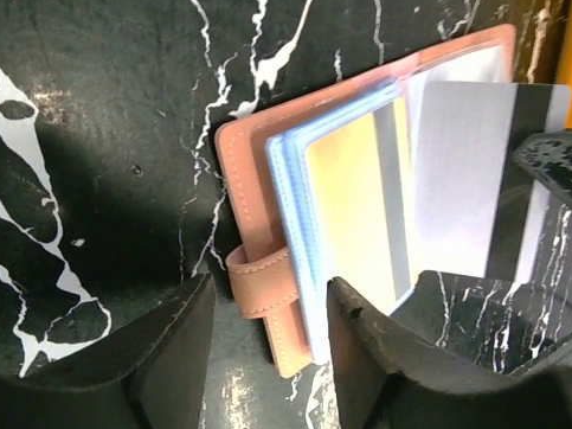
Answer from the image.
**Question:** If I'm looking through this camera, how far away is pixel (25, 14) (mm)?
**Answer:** 106 mm

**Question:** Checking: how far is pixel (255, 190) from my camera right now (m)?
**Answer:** 0.151 m

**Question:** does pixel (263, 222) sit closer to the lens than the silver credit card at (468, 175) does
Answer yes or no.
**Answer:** Yes

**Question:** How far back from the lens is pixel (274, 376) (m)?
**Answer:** 0.188 m

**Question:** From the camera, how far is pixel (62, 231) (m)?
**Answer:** 0.123 m

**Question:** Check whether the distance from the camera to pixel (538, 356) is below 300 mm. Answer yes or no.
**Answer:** No

